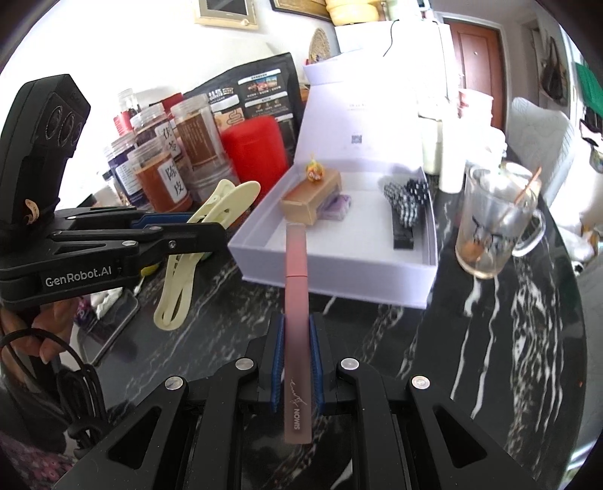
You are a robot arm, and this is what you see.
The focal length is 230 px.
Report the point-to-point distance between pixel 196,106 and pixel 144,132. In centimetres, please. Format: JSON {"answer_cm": 9.0}
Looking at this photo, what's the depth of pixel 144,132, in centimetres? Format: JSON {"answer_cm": 25.4}
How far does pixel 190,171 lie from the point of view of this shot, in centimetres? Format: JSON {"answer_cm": 31.3}
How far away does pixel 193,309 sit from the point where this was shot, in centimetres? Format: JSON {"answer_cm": 27.5}
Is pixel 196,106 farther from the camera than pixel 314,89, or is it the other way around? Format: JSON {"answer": "pixel 314,89"}
